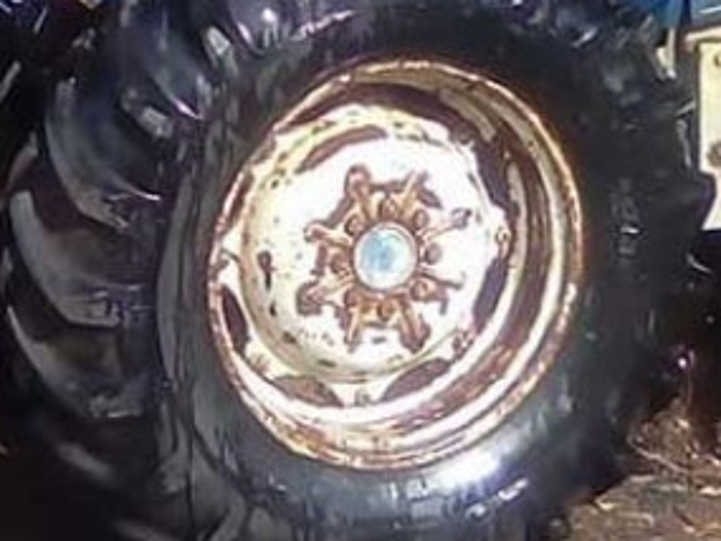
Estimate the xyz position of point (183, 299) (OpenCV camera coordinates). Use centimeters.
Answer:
(-34, 6, 620)

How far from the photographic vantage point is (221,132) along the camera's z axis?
20.2 ft

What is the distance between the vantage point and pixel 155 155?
6.06 meters

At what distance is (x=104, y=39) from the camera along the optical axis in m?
6.09

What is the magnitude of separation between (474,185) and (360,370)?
0.45 m

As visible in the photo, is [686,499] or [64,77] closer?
[64,77]

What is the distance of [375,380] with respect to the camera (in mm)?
6736

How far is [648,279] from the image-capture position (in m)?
6.78

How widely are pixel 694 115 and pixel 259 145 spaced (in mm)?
1301

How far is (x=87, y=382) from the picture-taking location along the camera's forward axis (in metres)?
6.12

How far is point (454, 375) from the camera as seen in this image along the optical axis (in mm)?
6783

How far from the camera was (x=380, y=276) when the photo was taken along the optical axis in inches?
263

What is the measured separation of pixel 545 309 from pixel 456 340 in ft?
0.66

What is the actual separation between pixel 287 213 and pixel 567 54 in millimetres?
655

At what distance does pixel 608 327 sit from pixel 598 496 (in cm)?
54

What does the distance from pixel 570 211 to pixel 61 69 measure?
1.21 m

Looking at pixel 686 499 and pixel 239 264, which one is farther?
pixel 686 499

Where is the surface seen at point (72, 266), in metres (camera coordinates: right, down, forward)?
(-0.55, -0.01, 6.07)

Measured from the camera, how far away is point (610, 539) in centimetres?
734

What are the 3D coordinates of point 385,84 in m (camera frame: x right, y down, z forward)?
(0.05, -0.38, 6.52)
